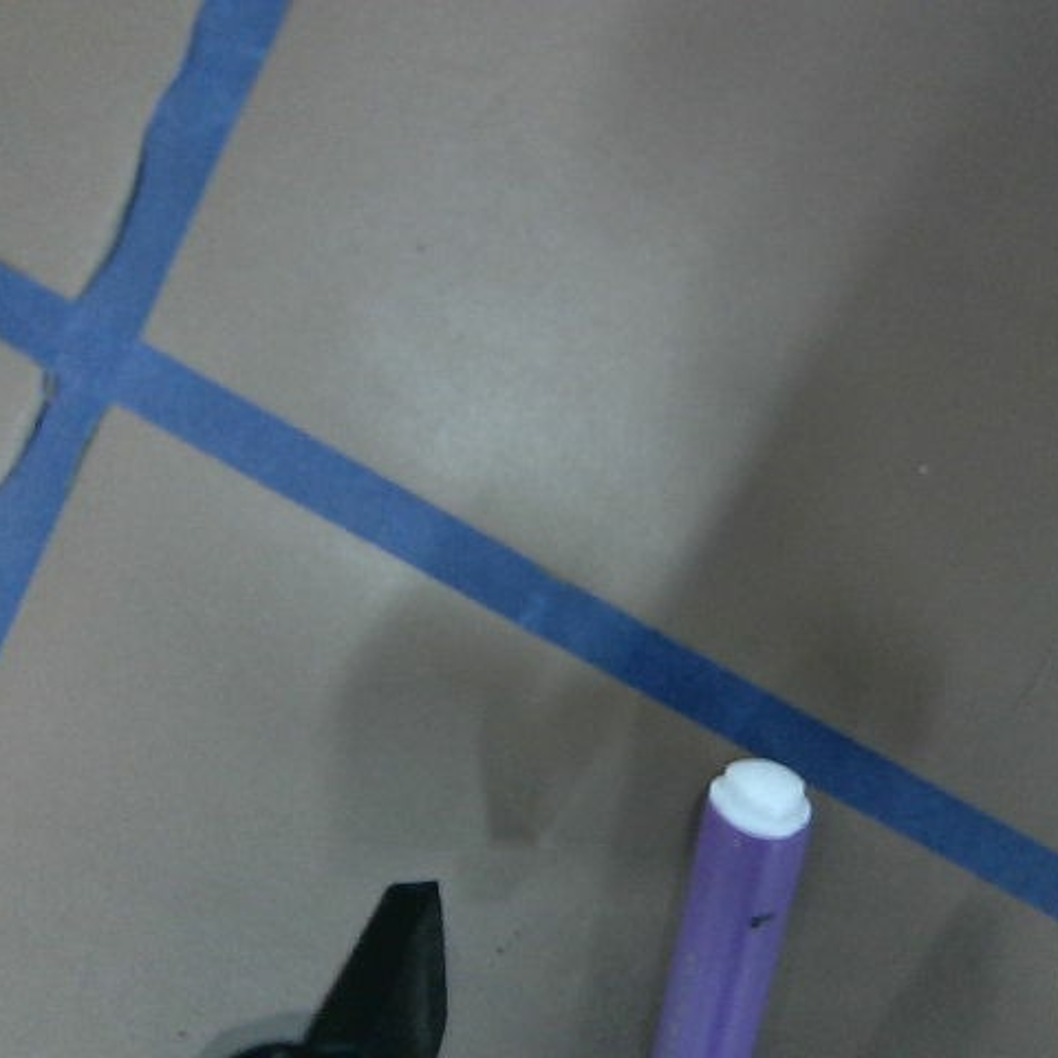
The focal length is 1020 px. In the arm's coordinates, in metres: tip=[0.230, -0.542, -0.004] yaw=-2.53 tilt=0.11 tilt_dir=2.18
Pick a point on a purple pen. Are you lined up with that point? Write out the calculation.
Purple pen: at (735, 937)
Spot straight below the gripper: (748, 899)
Error right in the picture ~ -0.002 m
Error up in the picture ~ -0.001 m
Picture right, in the arm's axes = (cos(yaw), sin(yaw)) = (cos(-2.53), sin(-2.53)) = (-0.819, -0.574)
Picture up, in the arm's axes = (-sin(yaw), cos(yaw)) = (0.574, -0.819)
Move = error right * picture right + error up * picture up = -0.002 * (-0.819, -0.574) + (-0.001) * (0.574, -0.819) = (0.001, 0.002) m
New position = tip + move = (0.230, -0.542) + (0.001, 0.002) = (0.231, -0.540) m
Distance to move = sqrt(0.001**2 + 0.002**2) = 0.002 m
Lined up (within 0.02 m)? 0.002 < 0.02, so yes
